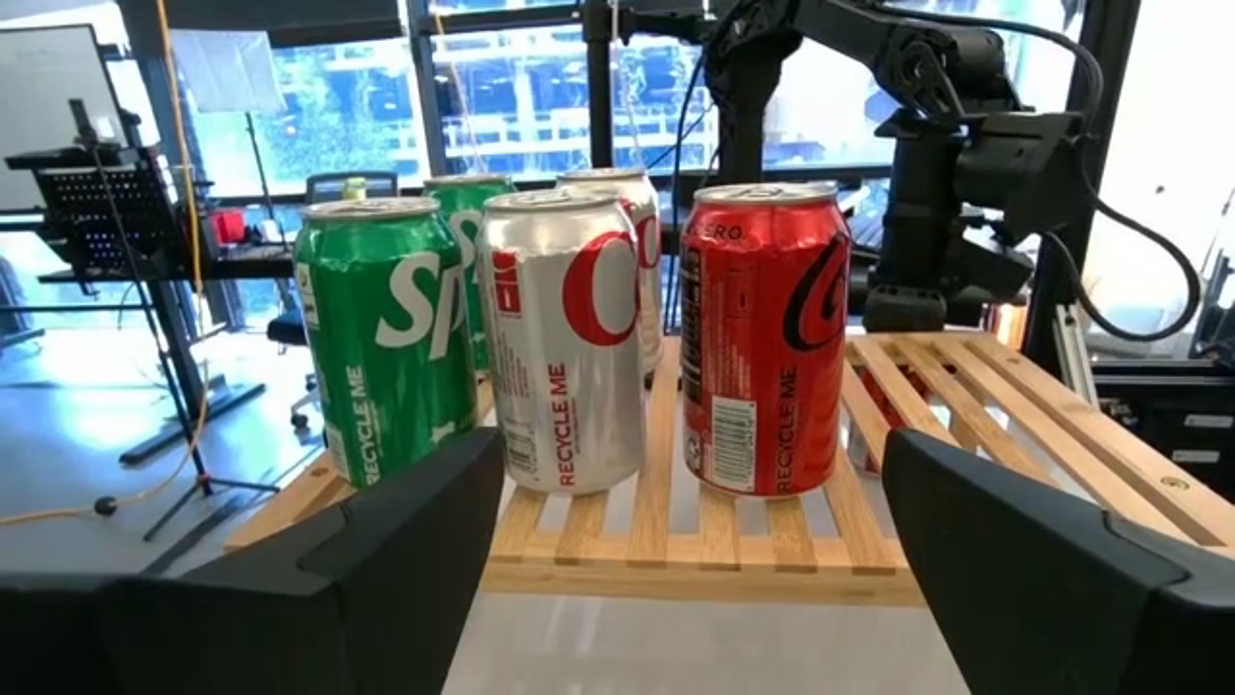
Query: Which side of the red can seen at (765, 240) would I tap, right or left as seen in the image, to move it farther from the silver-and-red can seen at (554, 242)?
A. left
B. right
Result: A
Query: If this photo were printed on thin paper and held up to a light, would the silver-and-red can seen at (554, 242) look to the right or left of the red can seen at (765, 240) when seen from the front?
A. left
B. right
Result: A
